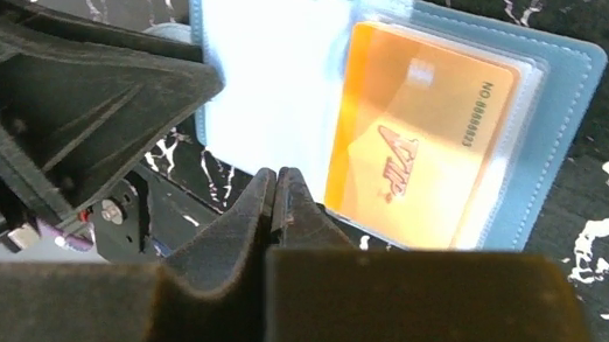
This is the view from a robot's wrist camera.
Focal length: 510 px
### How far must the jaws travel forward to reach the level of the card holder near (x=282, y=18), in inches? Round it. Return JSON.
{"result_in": 3}

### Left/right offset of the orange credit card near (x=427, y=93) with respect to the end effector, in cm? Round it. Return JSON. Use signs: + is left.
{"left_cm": -5}

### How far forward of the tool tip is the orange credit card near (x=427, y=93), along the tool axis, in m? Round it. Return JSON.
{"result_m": 0.03}

